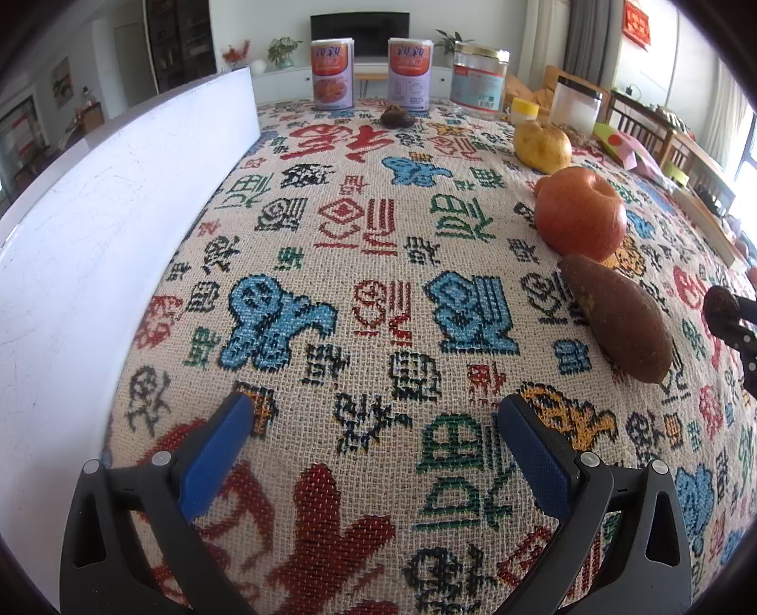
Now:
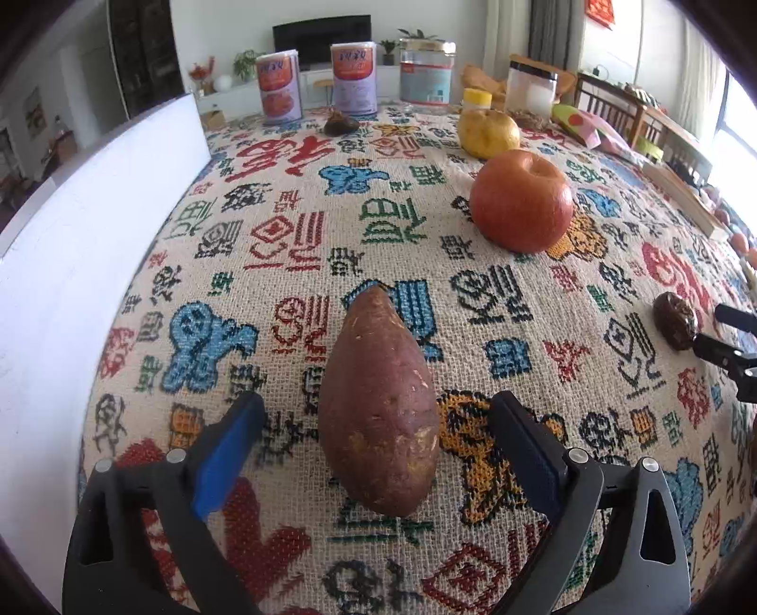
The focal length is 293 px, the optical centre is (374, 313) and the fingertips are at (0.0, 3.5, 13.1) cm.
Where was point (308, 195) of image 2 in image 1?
[374, 182]
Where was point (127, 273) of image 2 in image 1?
[175, 239]
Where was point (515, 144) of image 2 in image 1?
[567, 160]
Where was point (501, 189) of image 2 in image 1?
[569, 202]
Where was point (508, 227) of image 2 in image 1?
[572, 238]
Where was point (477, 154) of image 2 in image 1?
[531, 164]
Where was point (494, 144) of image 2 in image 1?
[548, 157]
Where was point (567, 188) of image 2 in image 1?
[623, 208]
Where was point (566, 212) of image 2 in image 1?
[621, 230]
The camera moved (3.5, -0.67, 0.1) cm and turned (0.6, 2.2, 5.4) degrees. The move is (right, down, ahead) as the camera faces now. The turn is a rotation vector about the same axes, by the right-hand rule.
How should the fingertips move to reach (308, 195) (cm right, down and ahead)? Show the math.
In image 1: (374, 182)
Lens distortion: too large to triangulate
Depth ~ 21.6 cm
Right of the camera ~ -5.3 cm
Down from the camera ~ -9.4 cm
Offset = (right, down, depth) - fingertips = (-5.3, -9.4, 21.6) - (0.0, 3.5, 13.1) = (-5.3, -12.9, 8.5) cm
Would closing now pinch that exact spot? no
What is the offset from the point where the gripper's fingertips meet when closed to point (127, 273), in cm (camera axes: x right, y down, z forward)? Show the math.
In image 1: (175, 239)
Lens distortion: too large to triangulate
Depth ~ 15.9 cm
Right of the camera ~ -18.5 cm
Down from the camera ~ -3.0 cm
Offset = (right, down, depth) - fingertips = (-18.5, -3.0, 15.9) - (0.0, 3.5, 13.1) = (-18.5, -6.5, 2.8) cm
Would closing now pinch that exact spot? no
